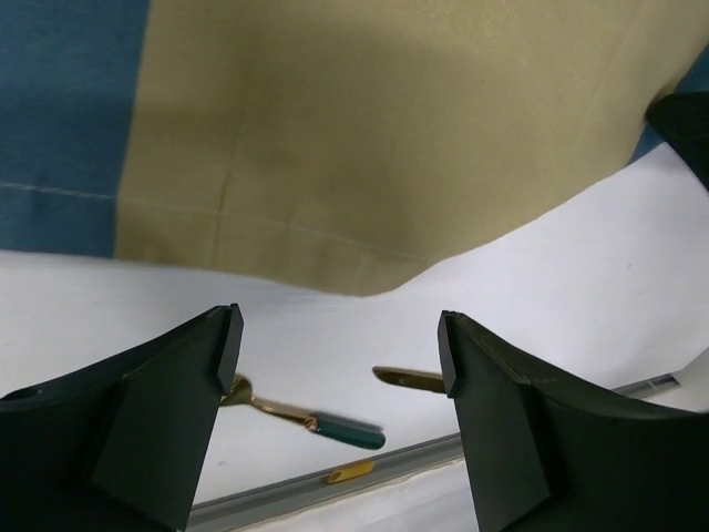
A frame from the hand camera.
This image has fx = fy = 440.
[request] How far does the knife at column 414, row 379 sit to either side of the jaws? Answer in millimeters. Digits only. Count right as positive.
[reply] 45
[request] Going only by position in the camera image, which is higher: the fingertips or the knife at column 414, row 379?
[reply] the fingertips
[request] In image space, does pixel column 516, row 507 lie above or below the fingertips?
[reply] below
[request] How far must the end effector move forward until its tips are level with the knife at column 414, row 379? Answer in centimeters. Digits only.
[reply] 4.4
